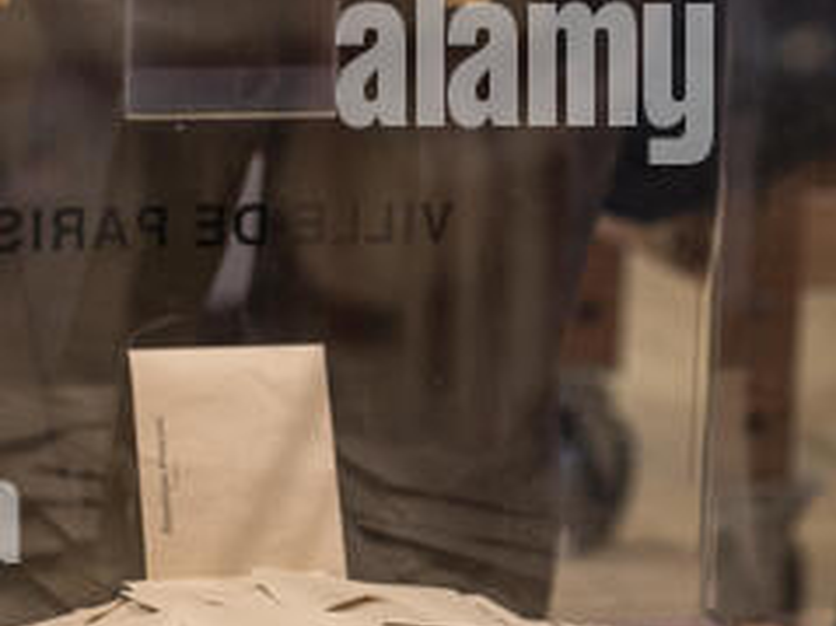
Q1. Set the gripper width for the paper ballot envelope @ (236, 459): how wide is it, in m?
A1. roughly 0.089 m

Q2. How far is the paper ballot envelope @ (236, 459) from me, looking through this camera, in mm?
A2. roughly 1814 mm

